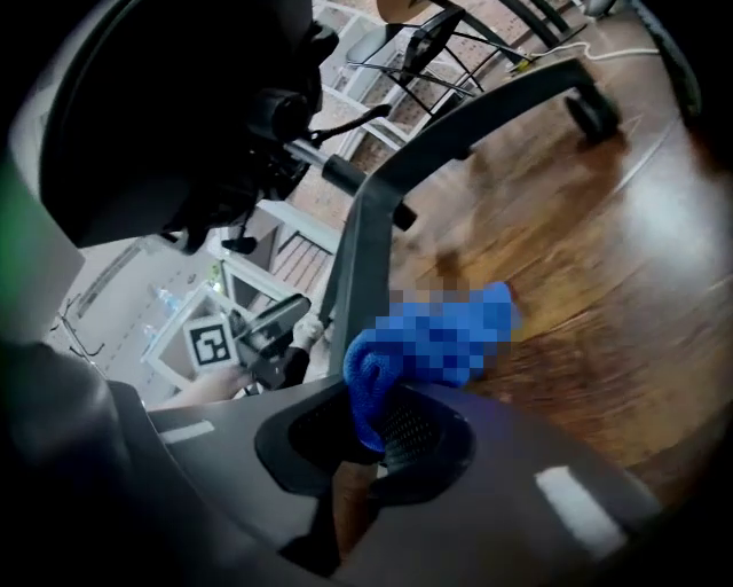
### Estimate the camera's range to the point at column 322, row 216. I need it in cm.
296.9 centimeters

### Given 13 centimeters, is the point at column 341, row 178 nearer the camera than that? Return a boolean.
False

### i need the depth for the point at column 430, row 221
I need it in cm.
37.6 centimeters

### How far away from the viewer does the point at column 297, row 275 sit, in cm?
264.7 centimeters

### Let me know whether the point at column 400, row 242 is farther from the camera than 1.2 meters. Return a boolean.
False

